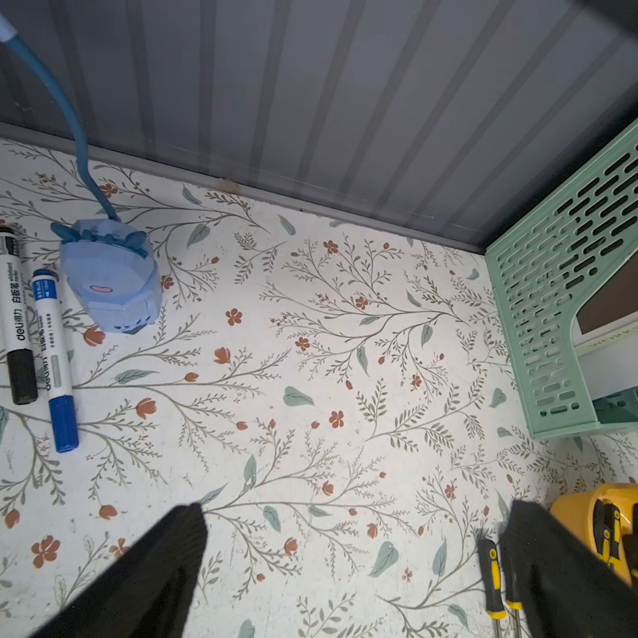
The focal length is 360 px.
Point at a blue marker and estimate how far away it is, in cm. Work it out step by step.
Pixel: (45, 288)
Opposite edges: (41, 269), (67, 451)
Span in pixels = √((67 - 41)² + (451 - 269)²) = 184 px
Actual span ≈ 14.0 cm
Distance from the camera = focal length · actual span / span in pixels = 360 · 14.0 / 184 = 27.4 cm
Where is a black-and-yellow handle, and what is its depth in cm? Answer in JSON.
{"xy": [485, 548], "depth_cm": 35.7}
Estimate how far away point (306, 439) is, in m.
0.34
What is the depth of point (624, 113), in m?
0.37
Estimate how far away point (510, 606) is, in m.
0.35
